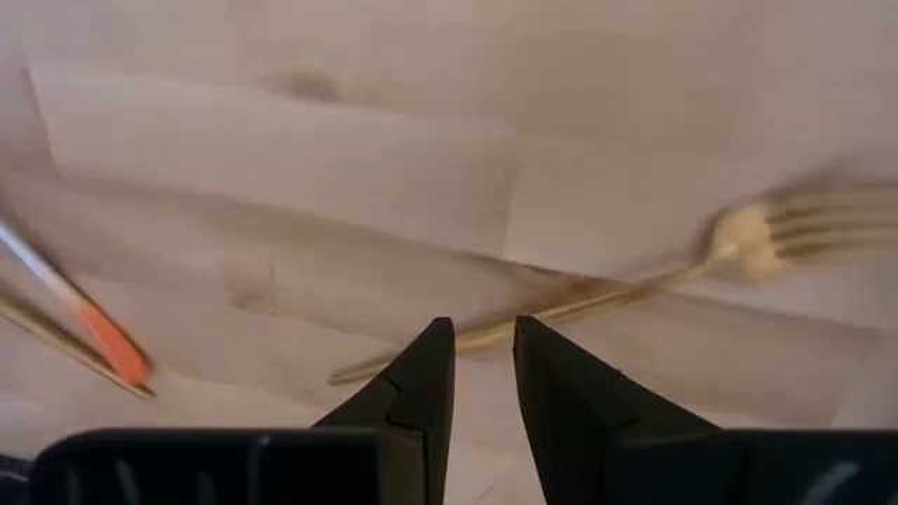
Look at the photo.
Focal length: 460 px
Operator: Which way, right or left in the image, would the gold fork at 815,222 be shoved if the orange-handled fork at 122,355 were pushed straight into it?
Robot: right
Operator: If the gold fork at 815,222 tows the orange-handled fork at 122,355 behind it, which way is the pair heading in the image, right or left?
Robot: right
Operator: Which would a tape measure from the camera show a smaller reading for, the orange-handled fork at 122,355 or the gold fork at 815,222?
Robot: the gold fork
